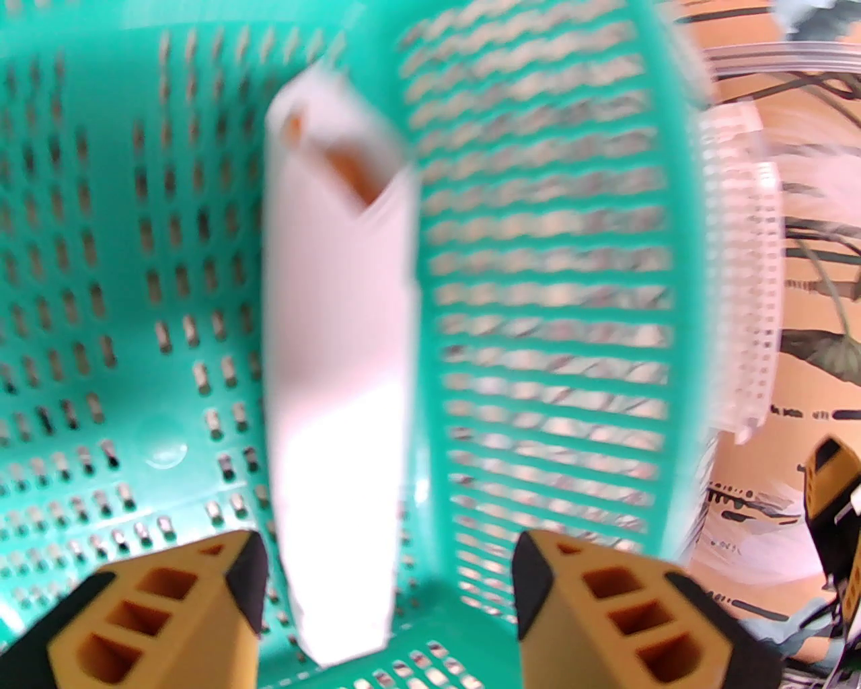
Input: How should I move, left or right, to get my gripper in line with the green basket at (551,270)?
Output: It's right for the green basket at (551,270).
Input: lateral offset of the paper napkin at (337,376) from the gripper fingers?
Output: Maybe 0.008 m to the left.
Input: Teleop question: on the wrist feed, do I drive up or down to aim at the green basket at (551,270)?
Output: I'd say up.
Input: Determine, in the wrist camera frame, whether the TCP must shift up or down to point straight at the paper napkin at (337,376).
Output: Needs to go up.
